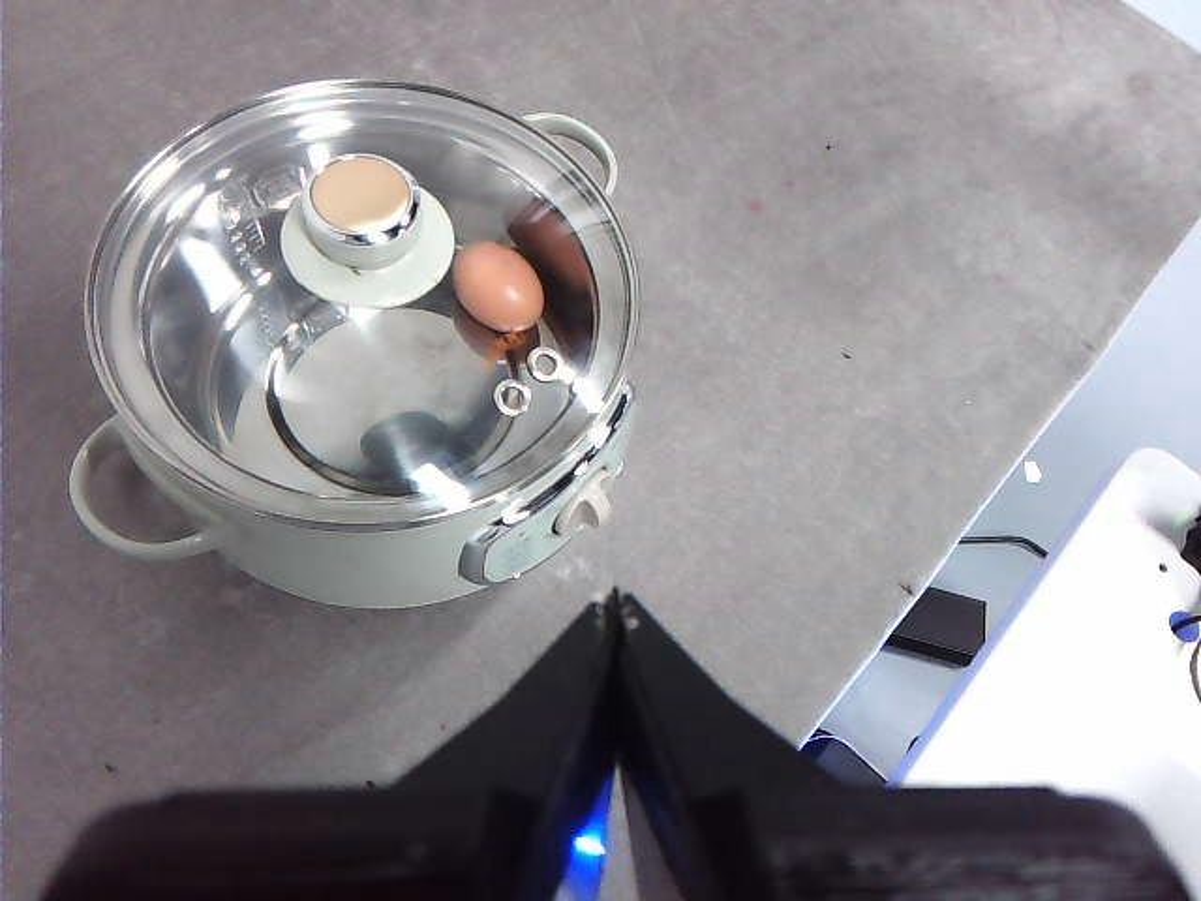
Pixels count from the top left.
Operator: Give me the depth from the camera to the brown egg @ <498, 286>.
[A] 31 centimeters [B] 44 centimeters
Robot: B
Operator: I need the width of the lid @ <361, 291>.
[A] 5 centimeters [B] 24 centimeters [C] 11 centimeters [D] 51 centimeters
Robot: B
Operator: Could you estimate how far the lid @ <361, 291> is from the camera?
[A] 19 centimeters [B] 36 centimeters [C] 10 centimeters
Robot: B
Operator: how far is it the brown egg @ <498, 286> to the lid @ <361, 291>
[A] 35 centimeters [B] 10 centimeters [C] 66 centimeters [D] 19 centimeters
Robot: B
